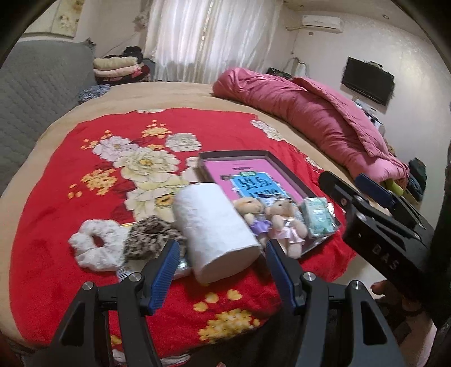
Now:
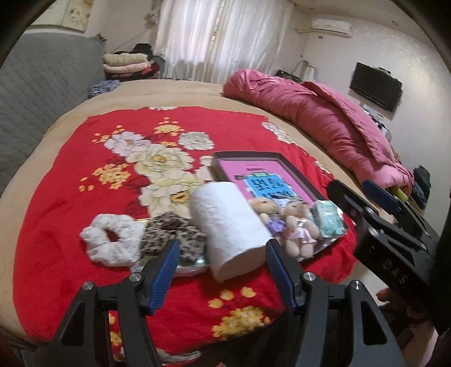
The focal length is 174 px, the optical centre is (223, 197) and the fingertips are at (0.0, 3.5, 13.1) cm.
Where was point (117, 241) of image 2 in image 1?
[102, 246]
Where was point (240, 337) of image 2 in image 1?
[229, 340]
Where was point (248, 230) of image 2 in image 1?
[231, 231]
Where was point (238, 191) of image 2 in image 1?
[222, 192]
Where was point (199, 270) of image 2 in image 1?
[182, 273]
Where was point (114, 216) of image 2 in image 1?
[101, 222]
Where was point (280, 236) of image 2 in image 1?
[267, 237]
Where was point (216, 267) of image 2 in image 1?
[198, 270]
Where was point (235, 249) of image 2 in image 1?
[214, 252]
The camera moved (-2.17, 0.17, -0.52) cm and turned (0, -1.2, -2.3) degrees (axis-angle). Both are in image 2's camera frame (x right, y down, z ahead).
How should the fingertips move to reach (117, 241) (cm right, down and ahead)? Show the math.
In image 1: (102, 246)
Lens distortion: too large to triangulate
Estimated depth ≈ 21.5 cm
Right of the camera ≈ -15.7 cm
Down from the camera ≈ 6.4 cm
Offset = (right, down, depth) - fingertips = (-15.7, 6.4, 21.5) - (0.0, 3.5, 13.1) = (-15.7, 2.9, 8.4) cm
Between the fingers? no
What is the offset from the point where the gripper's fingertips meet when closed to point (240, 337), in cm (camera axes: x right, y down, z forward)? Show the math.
In image 1: (229, 340)
Lens distortion: too large to triangulate
Estimated depth ≈ 20.6 cm
Right of the camera ≈ 2.7 cm
Down from the camera ≈ 21.9 cm
Offset = (right, down, depth) - fingertips = (2.7, 21.9, 20.6) - (0.0, 3.5, 13.1) = (2.7, 18.4, 7.5) cm
Between the fingers? no
